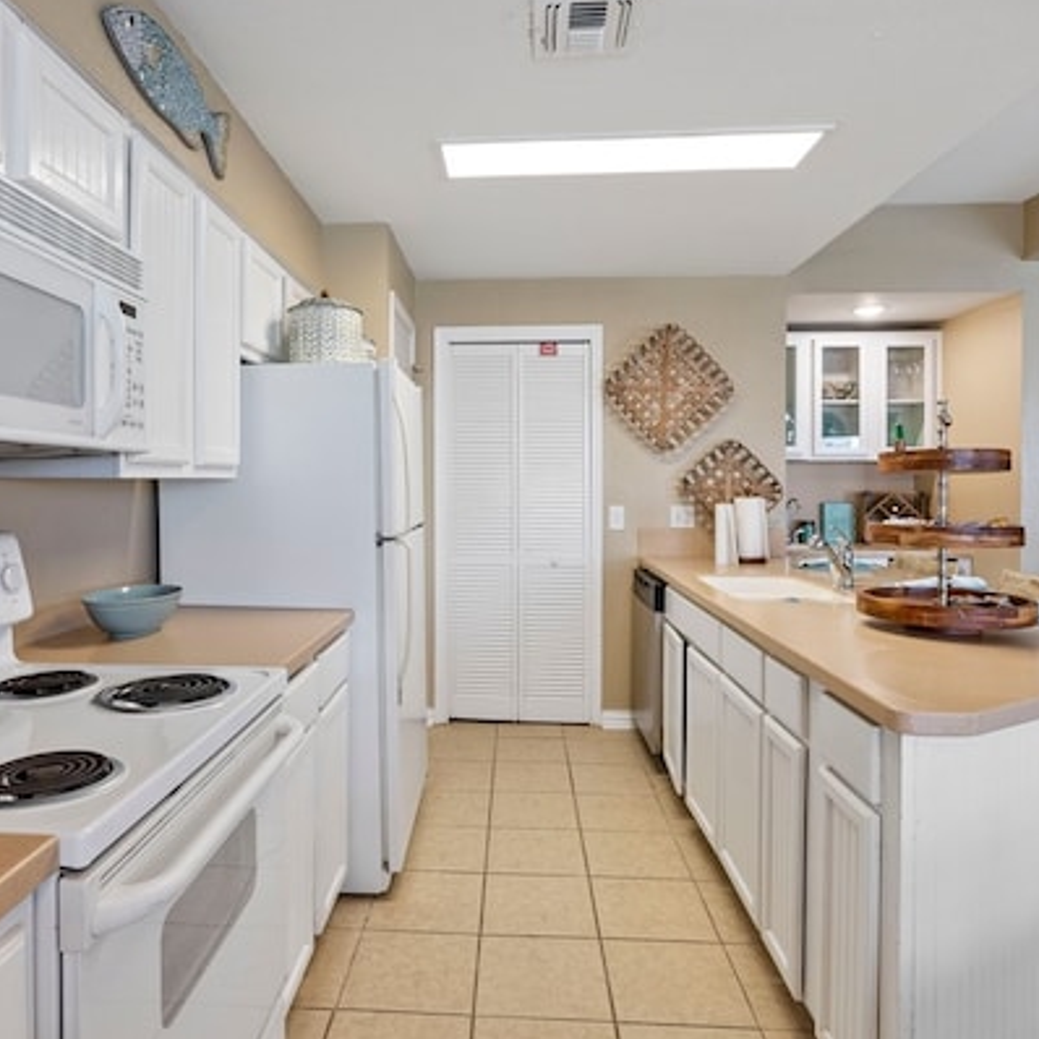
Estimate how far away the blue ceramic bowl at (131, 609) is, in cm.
171.4
